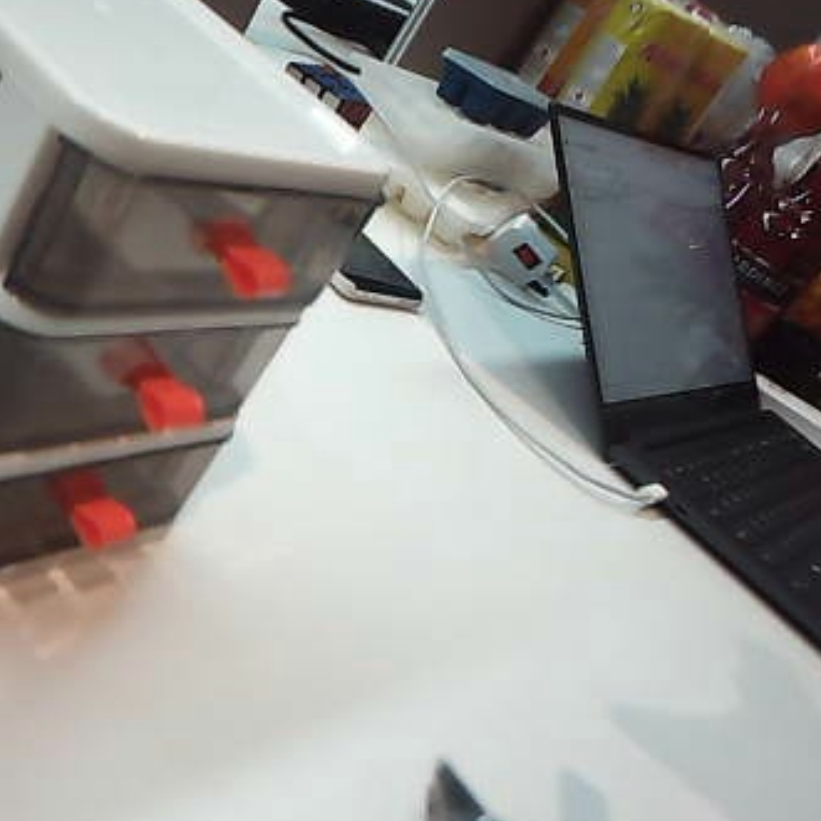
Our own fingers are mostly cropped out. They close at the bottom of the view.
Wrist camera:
Operator: Project the fingertip-to-drawer located at [21, 388] vector onto the approach axis: how long is it, in meters?
Robot: 0.189 m
Operator: The drawer located at [21, 388] sideways from the fingers: how far, in meters?
Robot: 0.053 m to the left
